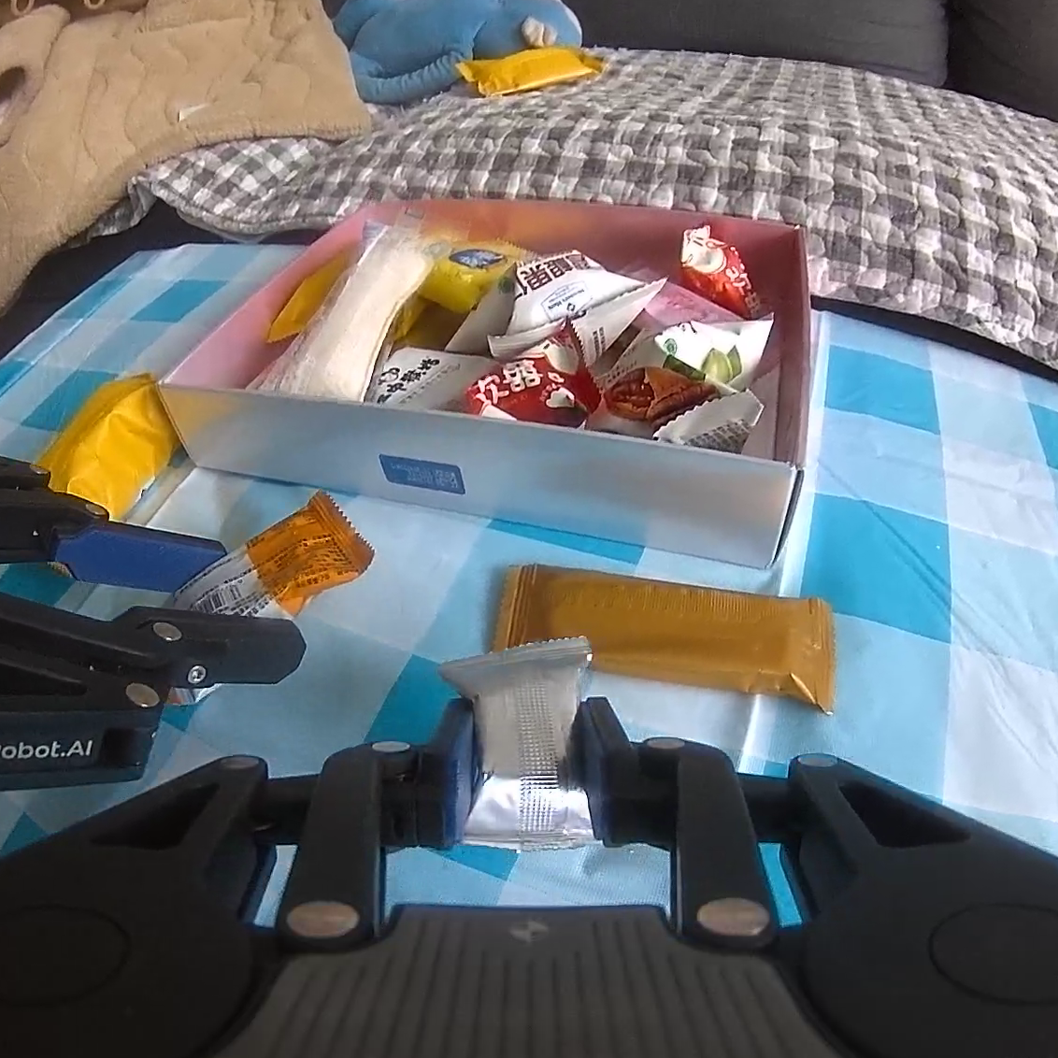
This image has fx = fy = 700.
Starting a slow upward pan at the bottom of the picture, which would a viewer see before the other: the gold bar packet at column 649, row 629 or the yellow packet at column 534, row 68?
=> the gold bar packet
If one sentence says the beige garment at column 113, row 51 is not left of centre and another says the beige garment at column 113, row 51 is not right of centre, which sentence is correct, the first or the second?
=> the second
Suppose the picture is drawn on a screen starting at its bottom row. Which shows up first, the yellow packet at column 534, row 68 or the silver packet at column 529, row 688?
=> the silver packet
